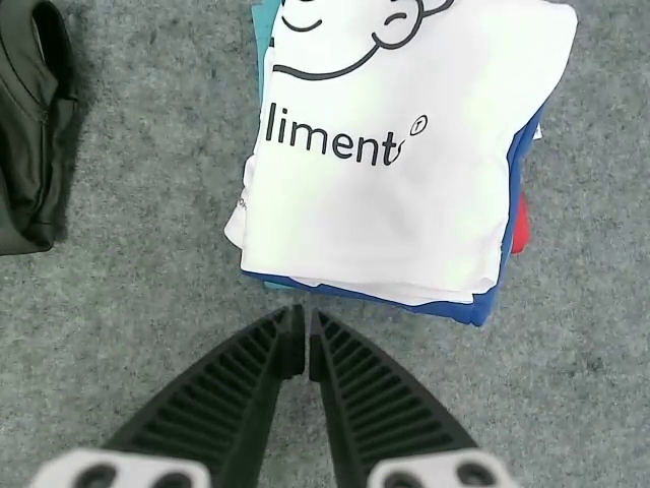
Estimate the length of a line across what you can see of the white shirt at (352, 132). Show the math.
Real span ≈ 13.4 cm
Endpoints: (260, 114), (521, 165)
Span in pixels = √((521 − 260)² + (165 − 114)²) = 266 px
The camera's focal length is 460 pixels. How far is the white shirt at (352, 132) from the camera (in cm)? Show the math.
Depth = focal length × real span / span in pixels = 460 × 13.4 / 266 = 23.2 cm
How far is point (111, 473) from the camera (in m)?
0.070
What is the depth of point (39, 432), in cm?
25.3
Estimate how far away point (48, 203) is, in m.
0.255
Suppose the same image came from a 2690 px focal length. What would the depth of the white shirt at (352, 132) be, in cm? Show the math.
Depth = focal length × real span / span in pixels = 2690 × 13.4 / 266 = 135.5 cm
